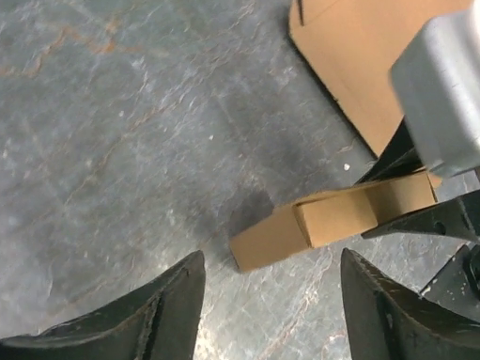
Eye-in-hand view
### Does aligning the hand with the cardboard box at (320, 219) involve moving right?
Yes

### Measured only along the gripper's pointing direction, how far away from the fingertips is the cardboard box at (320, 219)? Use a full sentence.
Along where the gripper points, the separation between its tips and the cardboard box at (320, 219) is 2.0 inches.

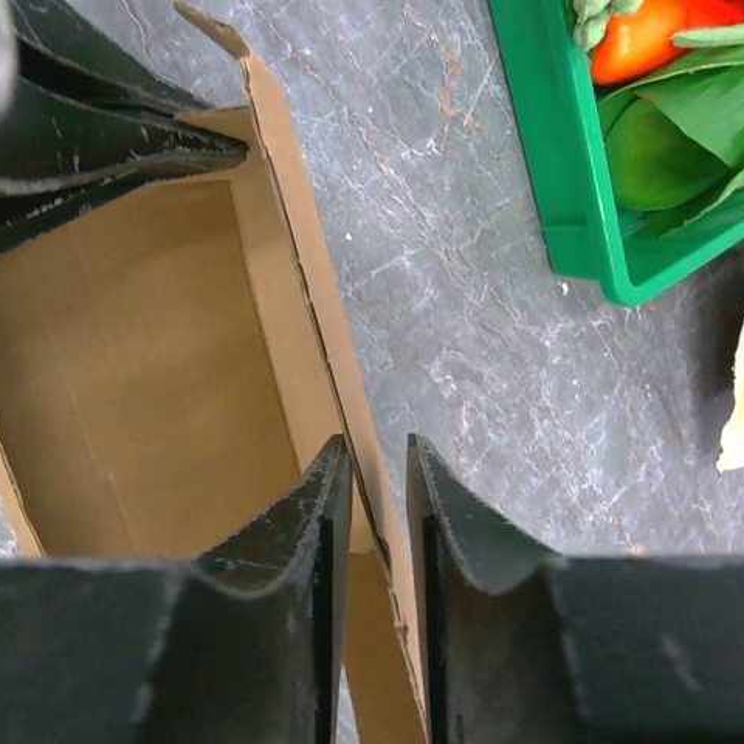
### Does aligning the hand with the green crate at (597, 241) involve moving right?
Yes

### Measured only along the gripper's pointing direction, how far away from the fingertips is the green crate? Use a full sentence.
Along where the gripper points, the separation between its tips and the green crate is 6.7 inches.

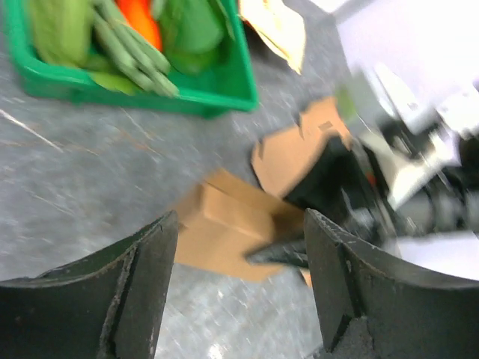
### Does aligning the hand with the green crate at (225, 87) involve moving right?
No

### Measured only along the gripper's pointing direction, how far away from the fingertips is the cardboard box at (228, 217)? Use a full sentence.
Along where the gripper points, the separation between its tips and the cardboard box at (228, 217) is 1.5 inches.

